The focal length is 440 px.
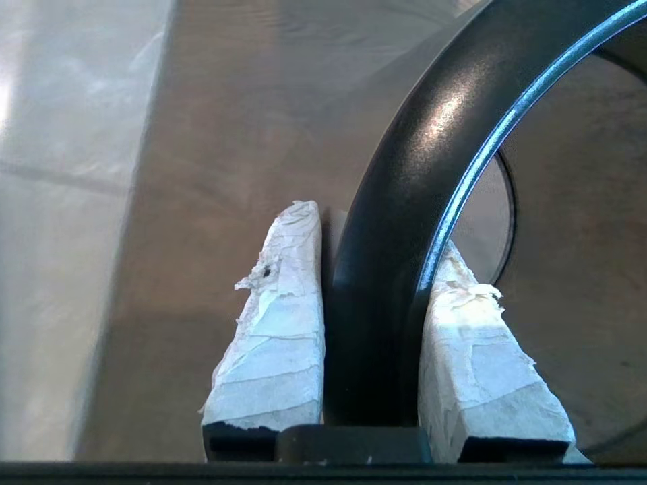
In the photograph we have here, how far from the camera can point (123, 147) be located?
53.1 centimetres

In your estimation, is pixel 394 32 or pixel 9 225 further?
pixel 394 32

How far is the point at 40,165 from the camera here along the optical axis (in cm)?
50.6

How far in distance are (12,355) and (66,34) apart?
38.6cm

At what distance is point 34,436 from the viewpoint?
470 mm

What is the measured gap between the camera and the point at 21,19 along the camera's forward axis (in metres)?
0.523

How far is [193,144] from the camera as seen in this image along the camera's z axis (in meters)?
0.553

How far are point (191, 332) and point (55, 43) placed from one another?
15.36 inches

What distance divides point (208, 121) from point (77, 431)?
396 mm

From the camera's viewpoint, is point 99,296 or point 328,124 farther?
point 328,124

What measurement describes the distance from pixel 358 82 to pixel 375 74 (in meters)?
0.031

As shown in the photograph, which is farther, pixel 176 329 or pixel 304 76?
pixel 304 76

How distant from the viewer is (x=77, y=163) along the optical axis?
1.693 ft

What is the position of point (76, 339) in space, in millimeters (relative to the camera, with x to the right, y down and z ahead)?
(-282, 111, 492)

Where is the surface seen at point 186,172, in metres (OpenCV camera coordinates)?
(-0.173, -0.087, 0.546)

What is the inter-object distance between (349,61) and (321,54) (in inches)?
1.63

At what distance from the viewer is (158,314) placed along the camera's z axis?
1.693 feet

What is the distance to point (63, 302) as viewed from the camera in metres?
0.493

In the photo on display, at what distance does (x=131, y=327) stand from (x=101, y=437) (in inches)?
4.88

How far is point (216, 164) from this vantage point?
55.7cm

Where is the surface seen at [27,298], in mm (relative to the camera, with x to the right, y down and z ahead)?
(-334, 63, 486)
